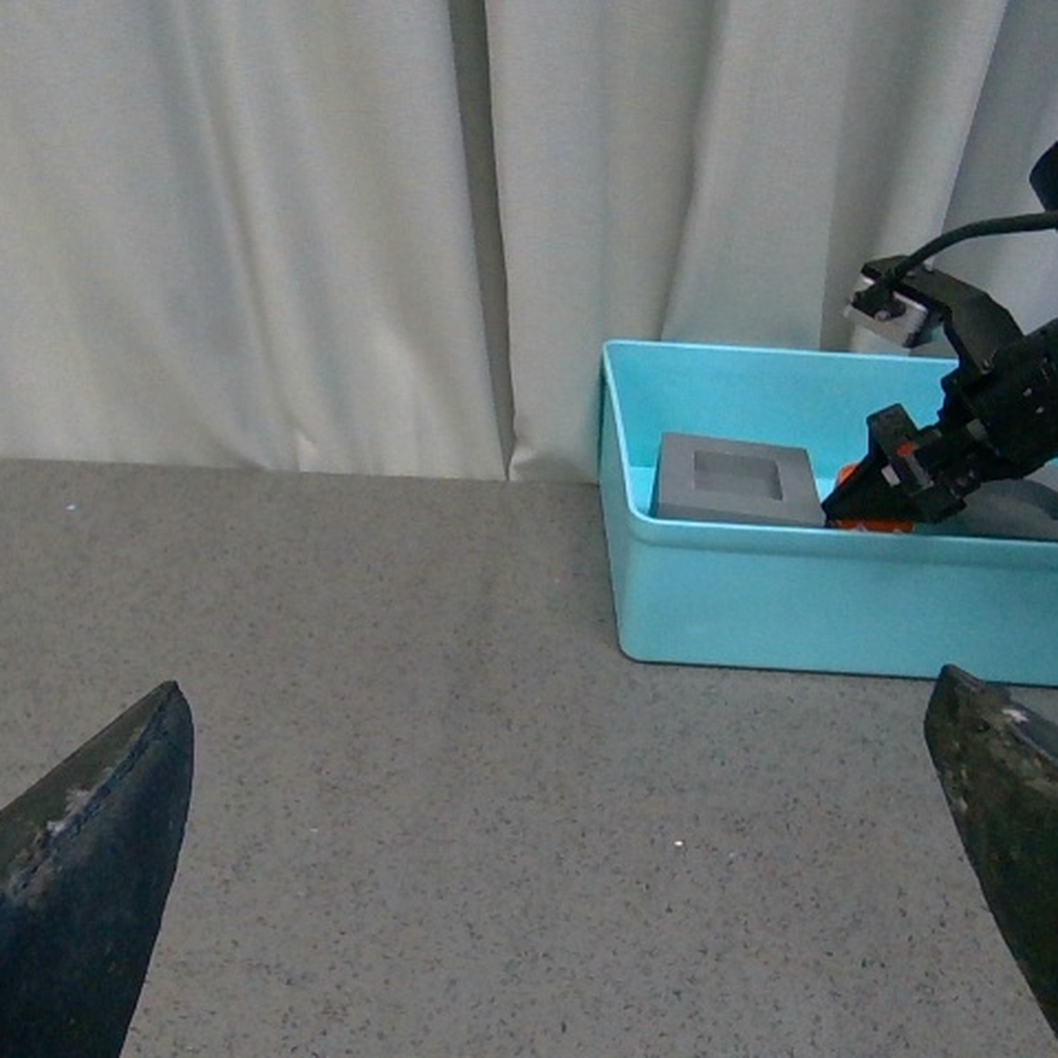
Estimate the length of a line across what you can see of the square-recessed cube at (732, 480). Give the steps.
True size ≈ 9.1 cm
Endpoints: (657, 475), (813, 486)
Apparent size = √((813 − 657)² + (486 − 475)²) = 156 px
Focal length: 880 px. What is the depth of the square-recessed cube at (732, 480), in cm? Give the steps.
Depth = focal length × true size ÷ apparent size = 880 × 9.1 ÷ 156 = 51.3 cm
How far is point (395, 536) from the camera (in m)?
0.609
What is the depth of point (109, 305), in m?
0.612
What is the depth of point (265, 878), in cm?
38.3
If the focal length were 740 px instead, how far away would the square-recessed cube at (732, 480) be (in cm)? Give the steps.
Depth = focal length × true size ÷ apparent size = 740 × 9.1 ÷ 156 = 43.2 cm
